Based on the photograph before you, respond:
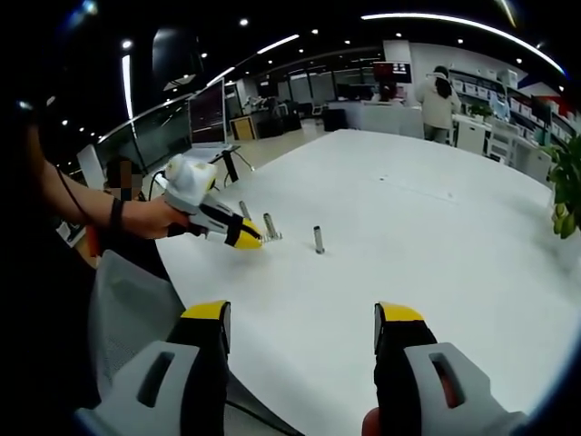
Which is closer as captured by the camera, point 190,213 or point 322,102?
point 190,213

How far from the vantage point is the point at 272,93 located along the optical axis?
4737 mm

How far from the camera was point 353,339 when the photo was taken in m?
0.215

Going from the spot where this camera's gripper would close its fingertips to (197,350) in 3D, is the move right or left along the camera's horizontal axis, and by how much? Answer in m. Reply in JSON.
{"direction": "left", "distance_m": 0.045}

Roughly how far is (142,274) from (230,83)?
638.9cm

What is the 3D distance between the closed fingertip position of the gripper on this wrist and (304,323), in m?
0.148

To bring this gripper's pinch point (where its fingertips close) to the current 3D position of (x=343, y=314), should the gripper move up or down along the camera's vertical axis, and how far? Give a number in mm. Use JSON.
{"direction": "down", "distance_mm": 71}

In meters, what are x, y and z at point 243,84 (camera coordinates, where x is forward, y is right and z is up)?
(4.696, -1.704, 4.283)

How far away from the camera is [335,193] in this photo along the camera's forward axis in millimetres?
510

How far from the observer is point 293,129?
4961mm

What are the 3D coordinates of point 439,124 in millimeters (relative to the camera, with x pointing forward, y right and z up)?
(1654, 1736, 1196)

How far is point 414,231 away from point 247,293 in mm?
344

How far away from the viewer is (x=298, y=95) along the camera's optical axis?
4.866 meters

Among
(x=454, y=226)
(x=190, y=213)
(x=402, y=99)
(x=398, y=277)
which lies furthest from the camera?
(x=402, y=99)

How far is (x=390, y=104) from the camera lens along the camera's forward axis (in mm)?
1765

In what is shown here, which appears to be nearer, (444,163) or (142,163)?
(444,163)

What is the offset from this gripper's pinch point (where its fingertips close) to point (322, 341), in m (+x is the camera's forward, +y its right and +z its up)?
(0.095, 0.029, -0.099)

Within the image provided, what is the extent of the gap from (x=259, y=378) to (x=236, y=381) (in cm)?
3.5

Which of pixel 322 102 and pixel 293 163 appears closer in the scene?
pixel 293 163

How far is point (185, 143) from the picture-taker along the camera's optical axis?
15.331 feet

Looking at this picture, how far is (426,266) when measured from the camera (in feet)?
0.901

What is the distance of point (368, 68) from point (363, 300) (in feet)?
18.007

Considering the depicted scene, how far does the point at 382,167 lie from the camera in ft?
1.948

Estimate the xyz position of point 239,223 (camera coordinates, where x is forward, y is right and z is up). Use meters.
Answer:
(0.325, -0.104, -0.003)

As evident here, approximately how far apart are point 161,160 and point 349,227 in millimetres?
6058

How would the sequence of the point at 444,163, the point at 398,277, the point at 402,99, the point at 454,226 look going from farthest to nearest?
the point at 402,99 > the point at 444,163 > the point at 454,226 > the point at 398,277

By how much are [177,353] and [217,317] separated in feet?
0.112
